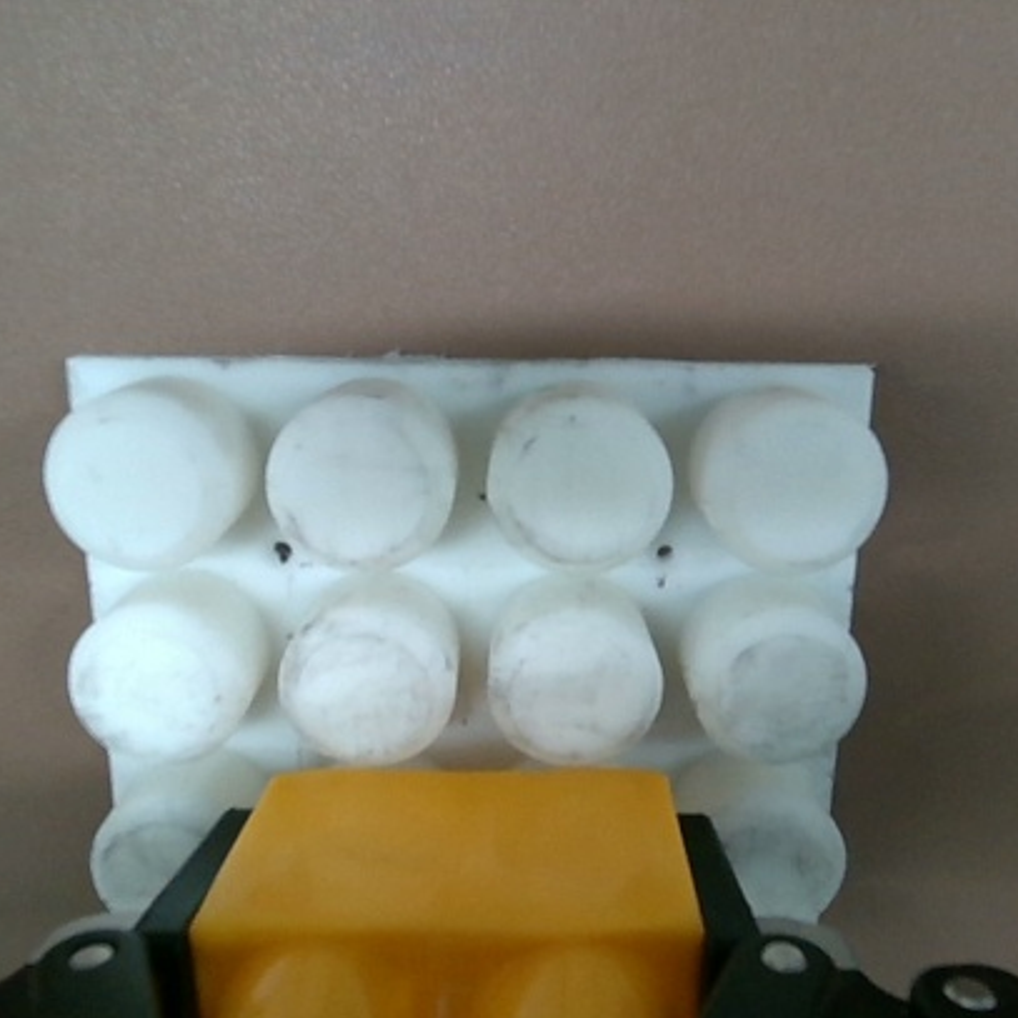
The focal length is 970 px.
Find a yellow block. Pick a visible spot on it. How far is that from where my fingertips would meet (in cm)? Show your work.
Where the fingertips would meet: at (467, 855), depth ≈ 16.4 cm
Yellow block: at (446, 926), depth ≈ 10.7 cm
Ahead = object depth - fingertip depth = 10.7 - 16.4 = -5.7 cm
Right of the fingertips ≈ 0.1 cm
Down from the fingertips ≈ -1.4 cm
Straight-line distance = √(ahead² + right² + down²) = √((-5.7)² + 0.1² + (-1.4)²) = 5.9 cm
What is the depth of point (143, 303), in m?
0.152
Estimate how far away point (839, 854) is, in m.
0.148
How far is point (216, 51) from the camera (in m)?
0.143
